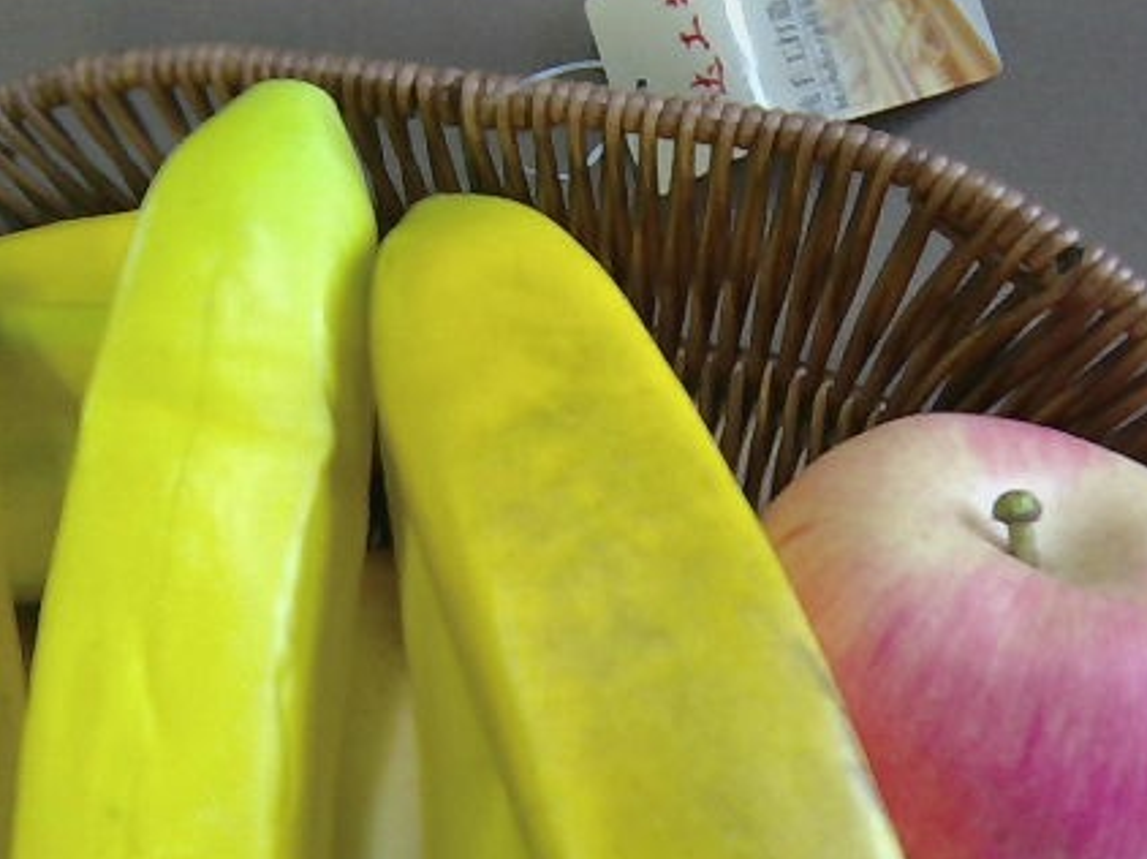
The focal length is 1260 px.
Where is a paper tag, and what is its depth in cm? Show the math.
Location: (797, 14)
Opposite edges: (591, 24), (987, 24)
Size in the image = 987 - 591 = 396 px
Actual size ≈ 7.6 cm
Depth = focal length × actual size / size in the image = 1260 × 7.6 / 396 = 24.2 cm
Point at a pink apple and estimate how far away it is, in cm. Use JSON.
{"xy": [1031, 705], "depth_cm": 15.3}
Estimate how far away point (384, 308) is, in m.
0.161
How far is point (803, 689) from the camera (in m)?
0.140
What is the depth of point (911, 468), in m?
0.178
